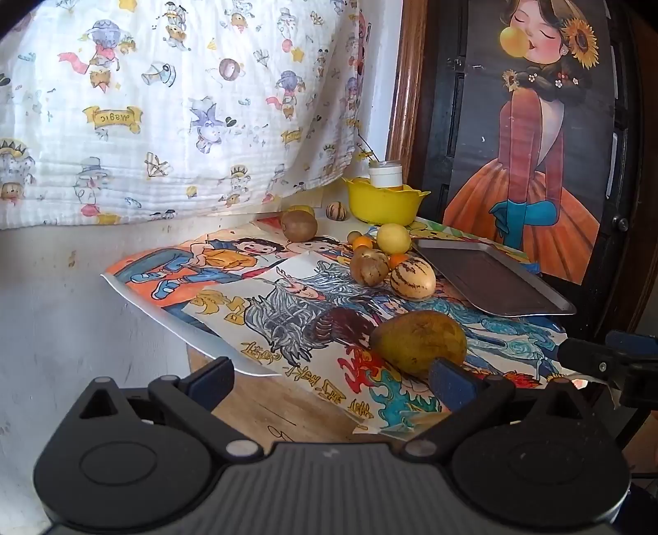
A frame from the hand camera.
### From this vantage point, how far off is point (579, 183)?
0.755 meters from the camera.

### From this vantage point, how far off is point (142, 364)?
0.386 meters from the camera.

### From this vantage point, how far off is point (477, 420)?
0.067 meters from the camera.

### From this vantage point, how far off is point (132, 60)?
0.208 meters from the camera.

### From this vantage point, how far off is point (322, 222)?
0.686 meters from the camera.

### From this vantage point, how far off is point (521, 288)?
0.439 meters from the camera.

